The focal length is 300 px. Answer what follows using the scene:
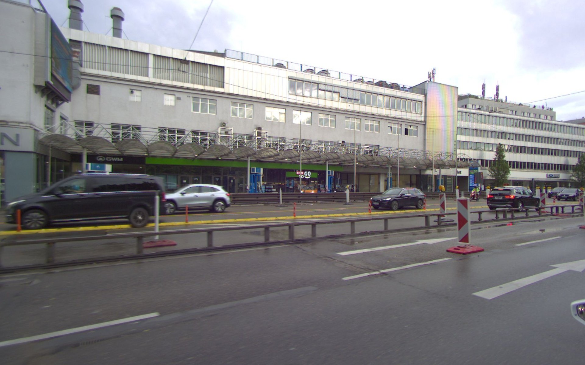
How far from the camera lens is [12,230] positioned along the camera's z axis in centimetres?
934

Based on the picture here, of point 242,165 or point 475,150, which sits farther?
point 475,150

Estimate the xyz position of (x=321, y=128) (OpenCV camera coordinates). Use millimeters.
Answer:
(3861, -7912, 43855)

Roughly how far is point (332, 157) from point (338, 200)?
271 inches

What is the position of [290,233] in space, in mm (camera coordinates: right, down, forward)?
(-109, 1299, 8278)

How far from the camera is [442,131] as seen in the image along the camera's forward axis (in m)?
54.2

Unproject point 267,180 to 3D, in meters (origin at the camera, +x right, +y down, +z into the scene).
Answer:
(-3.73, -0.56, 40.63)

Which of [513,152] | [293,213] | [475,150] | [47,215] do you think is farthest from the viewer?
[513,152]

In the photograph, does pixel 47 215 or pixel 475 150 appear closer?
pixel 47 215

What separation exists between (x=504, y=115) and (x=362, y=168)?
50.9m

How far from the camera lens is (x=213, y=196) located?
56.1 ft

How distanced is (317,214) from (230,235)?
6.76m

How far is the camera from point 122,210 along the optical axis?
11.6 meters

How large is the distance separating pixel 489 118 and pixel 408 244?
80.1 m

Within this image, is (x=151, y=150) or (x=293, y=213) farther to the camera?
(x=151, y=150)

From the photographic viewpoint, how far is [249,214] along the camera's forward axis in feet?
49.8

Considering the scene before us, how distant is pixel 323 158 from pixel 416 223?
24.3m

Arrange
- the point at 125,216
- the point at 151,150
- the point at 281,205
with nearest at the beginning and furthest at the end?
1. the point at 125,216
2. the point at 281,205
3. the point at 151,150

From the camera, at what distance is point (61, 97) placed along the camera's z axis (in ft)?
87.8

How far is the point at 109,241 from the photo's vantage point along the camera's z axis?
11304 mm

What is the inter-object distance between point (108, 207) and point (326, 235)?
27.6ft

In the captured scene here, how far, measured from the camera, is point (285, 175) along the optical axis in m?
41.4

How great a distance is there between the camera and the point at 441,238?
27.6 ft
